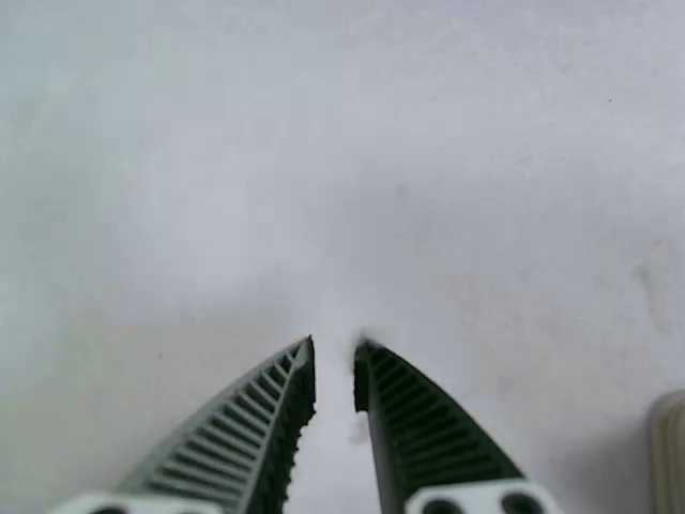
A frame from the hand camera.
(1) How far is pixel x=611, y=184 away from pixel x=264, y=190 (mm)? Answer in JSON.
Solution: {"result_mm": 132}
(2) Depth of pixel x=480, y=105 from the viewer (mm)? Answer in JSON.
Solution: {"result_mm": 195}
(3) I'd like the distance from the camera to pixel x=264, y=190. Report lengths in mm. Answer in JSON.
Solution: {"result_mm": 180}
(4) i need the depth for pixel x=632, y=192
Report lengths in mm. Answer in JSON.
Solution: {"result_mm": 187}
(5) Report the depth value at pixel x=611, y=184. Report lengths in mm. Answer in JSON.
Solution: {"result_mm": 187}
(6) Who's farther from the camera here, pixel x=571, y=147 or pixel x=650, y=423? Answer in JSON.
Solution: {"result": "pixel x=571, y=147"}
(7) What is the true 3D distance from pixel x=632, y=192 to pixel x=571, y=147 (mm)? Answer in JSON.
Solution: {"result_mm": 28}
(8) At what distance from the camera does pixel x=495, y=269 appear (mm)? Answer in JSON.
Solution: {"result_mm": 175}
